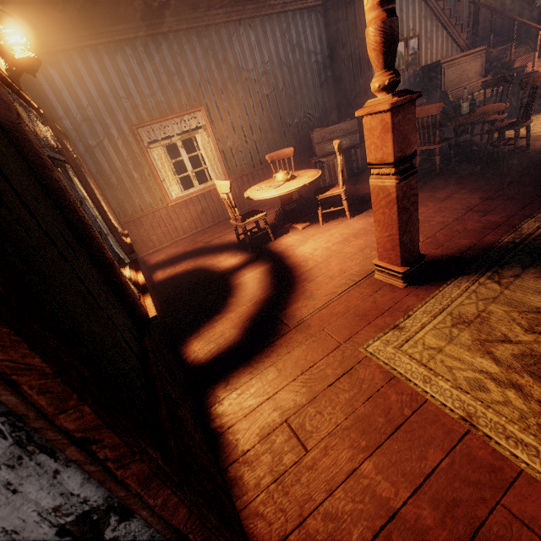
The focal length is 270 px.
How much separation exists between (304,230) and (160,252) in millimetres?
3342

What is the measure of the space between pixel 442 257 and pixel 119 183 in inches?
231

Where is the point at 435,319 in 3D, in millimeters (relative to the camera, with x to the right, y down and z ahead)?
(1359, 400, 2225)

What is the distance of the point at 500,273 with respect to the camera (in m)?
2.44

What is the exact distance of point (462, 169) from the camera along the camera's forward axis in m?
5.07

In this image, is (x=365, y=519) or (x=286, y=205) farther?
(x=286, y=205)

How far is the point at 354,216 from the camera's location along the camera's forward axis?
15.1 ft

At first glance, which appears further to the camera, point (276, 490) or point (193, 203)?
point (193, 203)

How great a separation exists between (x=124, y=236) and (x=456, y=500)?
4.73 m

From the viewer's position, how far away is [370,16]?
6.14 ft

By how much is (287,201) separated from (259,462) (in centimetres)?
401

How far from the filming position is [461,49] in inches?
293

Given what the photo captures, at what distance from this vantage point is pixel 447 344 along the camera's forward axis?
6.56 ft

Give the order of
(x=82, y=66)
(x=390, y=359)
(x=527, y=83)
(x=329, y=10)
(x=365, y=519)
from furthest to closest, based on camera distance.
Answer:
(x=329, y=10), (x=82, y=66), (x=527, y=83), (x=390, y=359), (x=365, y=519)

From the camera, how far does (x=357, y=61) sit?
6465 mm

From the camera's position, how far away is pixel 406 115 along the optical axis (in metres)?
2.09

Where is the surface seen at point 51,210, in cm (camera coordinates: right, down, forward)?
(-107, -29, 133)

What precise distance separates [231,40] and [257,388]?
6947mm

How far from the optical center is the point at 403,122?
2.10 m

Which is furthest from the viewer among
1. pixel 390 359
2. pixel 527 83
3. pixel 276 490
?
pixel 527 83

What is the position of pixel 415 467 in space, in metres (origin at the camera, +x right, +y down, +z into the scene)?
(0.78, 1.06, 1.45)

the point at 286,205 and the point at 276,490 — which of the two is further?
the point at 286,205

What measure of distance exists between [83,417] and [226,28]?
751 centimetres
